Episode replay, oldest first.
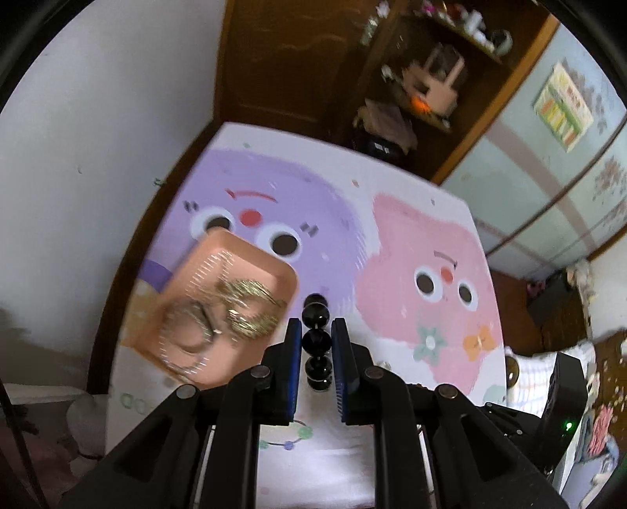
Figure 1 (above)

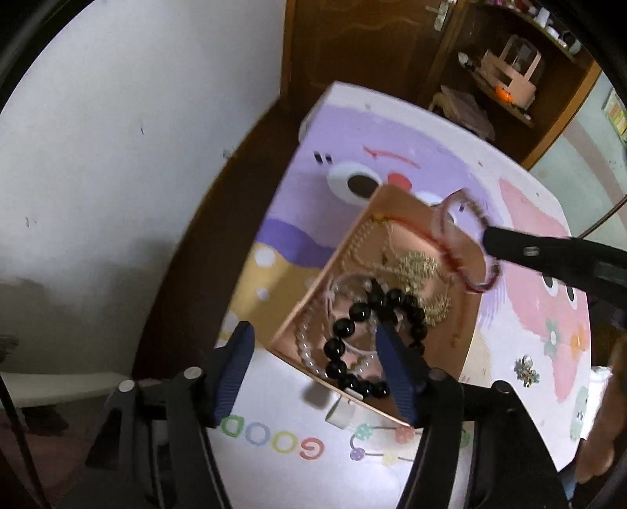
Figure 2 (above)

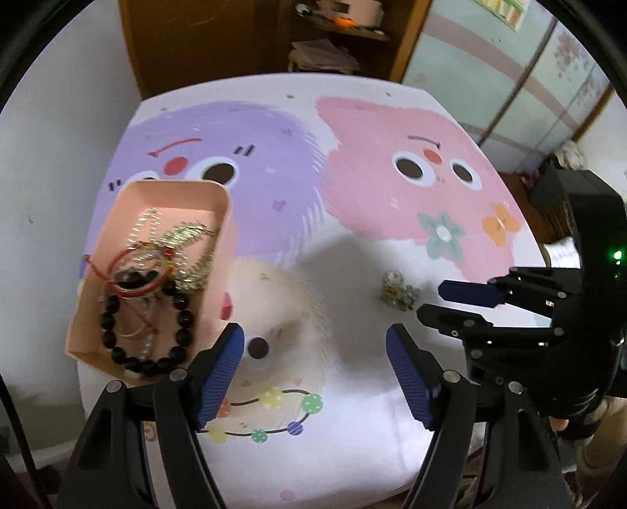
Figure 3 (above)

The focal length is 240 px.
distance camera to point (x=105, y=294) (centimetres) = 15.8
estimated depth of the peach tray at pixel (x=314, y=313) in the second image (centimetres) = 18.9
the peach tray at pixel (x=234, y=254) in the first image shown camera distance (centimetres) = 30.9
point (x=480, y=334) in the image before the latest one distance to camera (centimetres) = 20.2
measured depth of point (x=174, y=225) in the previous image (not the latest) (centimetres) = 76.9
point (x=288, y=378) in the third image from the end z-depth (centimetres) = 7.8
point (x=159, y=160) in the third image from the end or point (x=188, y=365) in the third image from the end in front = point (x=188, y=365) in the third image from the end
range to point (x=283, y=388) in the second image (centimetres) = 16.7
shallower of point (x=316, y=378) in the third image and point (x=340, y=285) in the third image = point (x=316, y=378) in the third image
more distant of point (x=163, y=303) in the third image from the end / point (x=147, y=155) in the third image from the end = point (x=147, y=155) in the third image from the end
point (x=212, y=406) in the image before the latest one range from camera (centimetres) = 6.2
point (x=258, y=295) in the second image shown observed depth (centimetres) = 19.5
